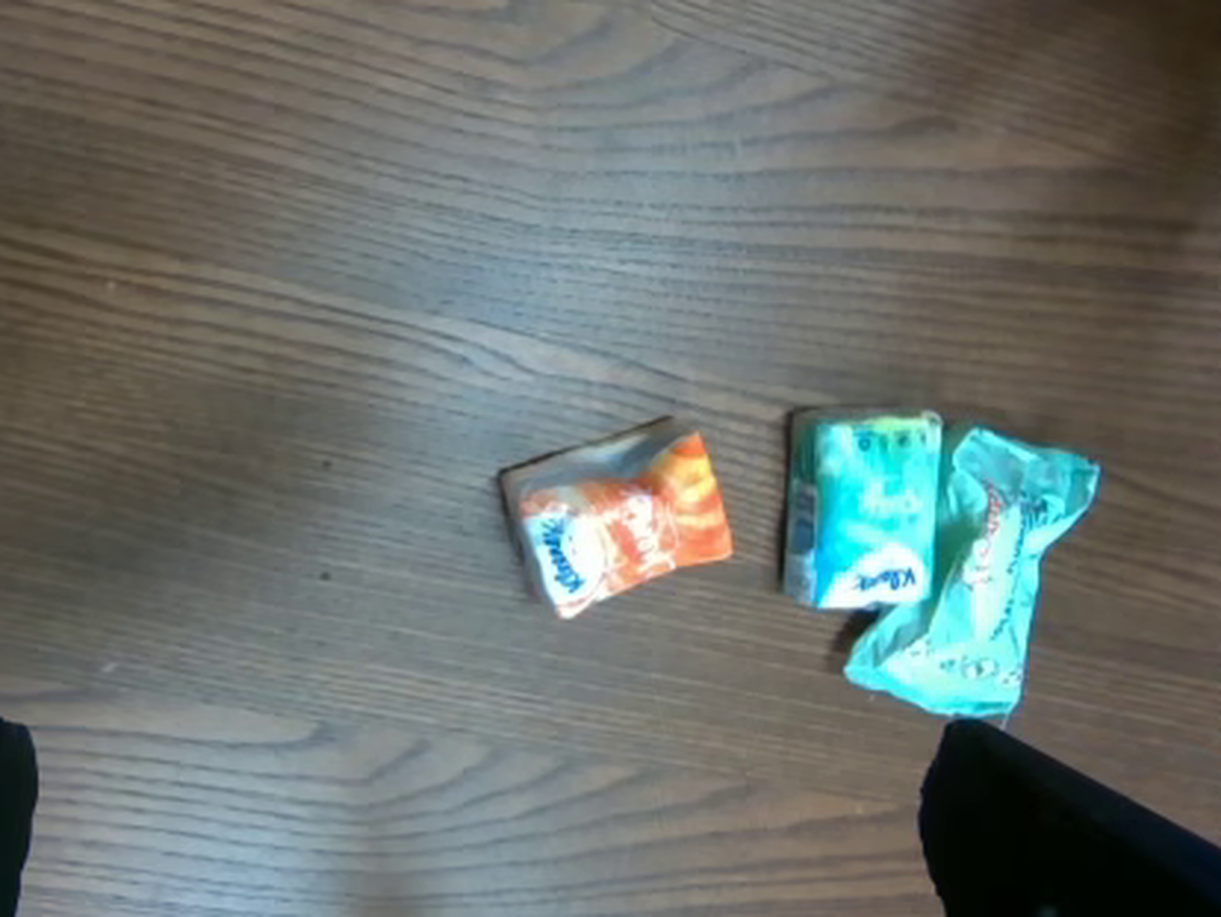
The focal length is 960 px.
the small orange packet est. width = 7.5 cm
